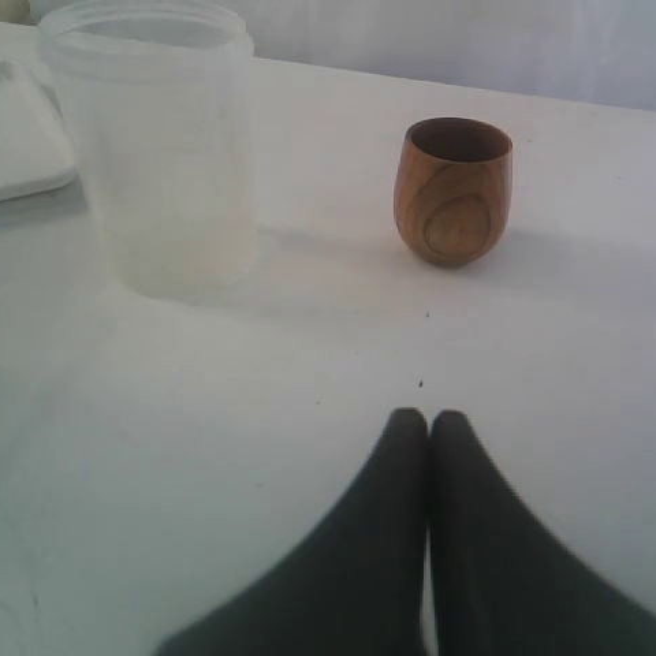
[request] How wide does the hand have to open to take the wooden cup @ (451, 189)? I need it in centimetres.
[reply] 7.1 cm or so.
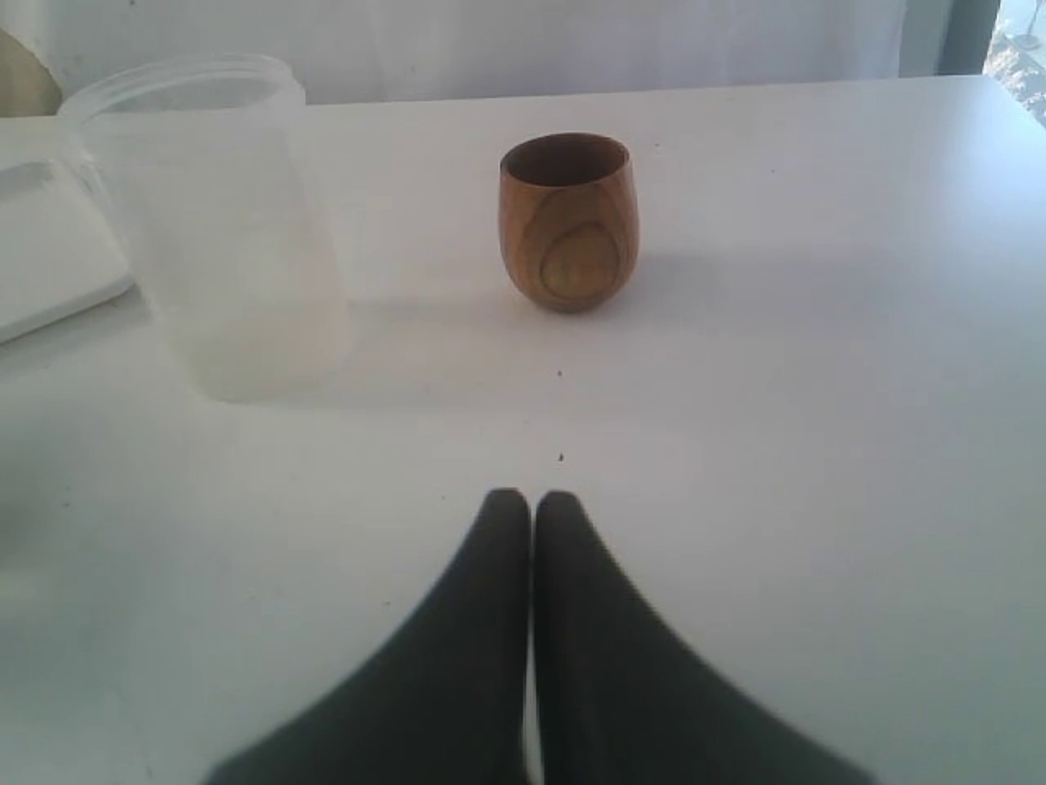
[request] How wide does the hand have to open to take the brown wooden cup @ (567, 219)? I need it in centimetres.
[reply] 7.8 cm or so.
